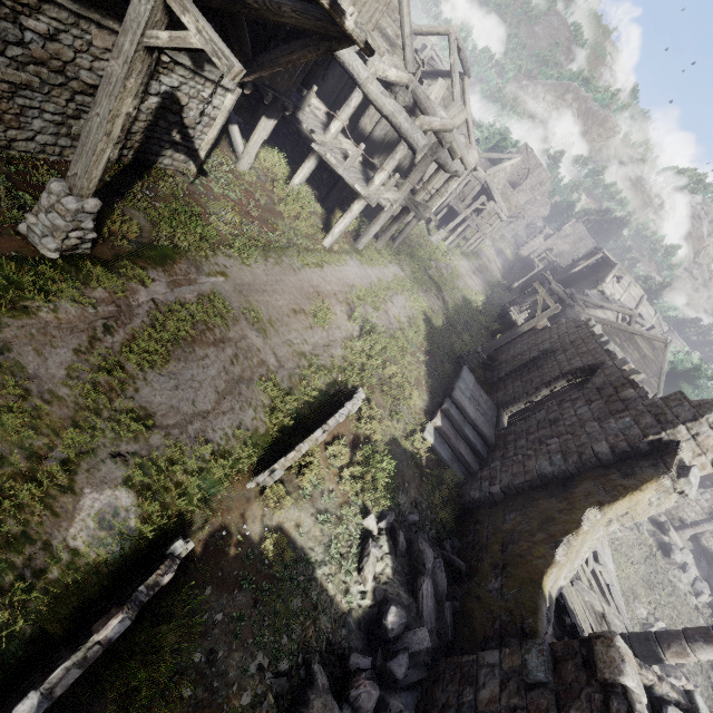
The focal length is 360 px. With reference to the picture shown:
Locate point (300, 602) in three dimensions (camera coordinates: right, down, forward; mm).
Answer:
(-973, 4247, 6164)

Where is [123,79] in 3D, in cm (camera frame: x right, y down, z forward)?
(-317, -376, 484)

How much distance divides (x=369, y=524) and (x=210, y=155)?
11850mm

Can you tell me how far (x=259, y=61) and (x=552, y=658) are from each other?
1281 cm

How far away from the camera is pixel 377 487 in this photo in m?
8.62

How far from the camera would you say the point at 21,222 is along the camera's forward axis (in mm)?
6254

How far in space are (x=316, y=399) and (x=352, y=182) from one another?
8091 millimetres

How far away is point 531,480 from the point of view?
932cm

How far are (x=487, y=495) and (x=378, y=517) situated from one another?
3.63m

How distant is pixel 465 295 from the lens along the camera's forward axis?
979 inches

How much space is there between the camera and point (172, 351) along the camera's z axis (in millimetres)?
6742

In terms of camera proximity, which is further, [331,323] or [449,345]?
[449,345]

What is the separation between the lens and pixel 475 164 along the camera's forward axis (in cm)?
2516

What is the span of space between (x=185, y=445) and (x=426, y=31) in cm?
2535

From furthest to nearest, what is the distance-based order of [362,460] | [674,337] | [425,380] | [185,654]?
1. [674,337]
2. [425,380]
3. [362,460]
4. [185,654]

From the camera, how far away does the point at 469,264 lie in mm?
34594

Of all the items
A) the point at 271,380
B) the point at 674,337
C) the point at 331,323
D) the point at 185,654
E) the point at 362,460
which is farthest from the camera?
the point at 674,337

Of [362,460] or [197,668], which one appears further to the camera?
[362,460]

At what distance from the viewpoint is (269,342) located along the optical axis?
8.57m

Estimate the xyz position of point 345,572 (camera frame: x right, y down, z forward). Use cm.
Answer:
(-21, 422, 698)

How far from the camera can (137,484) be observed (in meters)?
5.29

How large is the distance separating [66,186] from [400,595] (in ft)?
31.2

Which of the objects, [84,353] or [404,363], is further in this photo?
[404,363]
